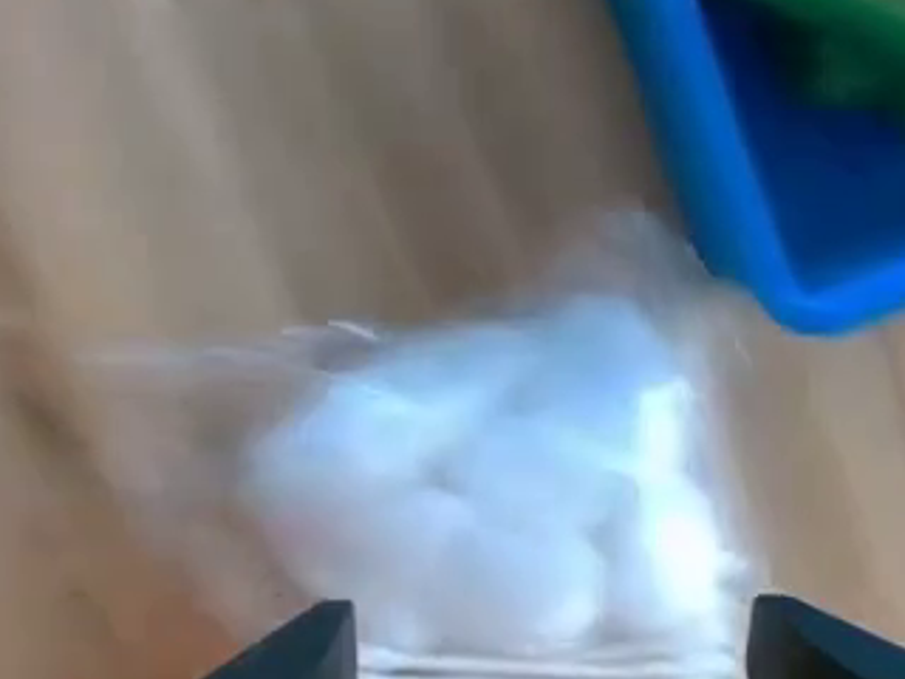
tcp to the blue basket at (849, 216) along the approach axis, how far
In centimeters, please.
7.9 centimeters
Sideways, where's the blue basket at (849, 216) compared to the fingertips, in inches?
2.3 inches to the right
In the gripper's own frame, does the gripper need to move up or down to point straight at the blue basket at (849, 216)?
up
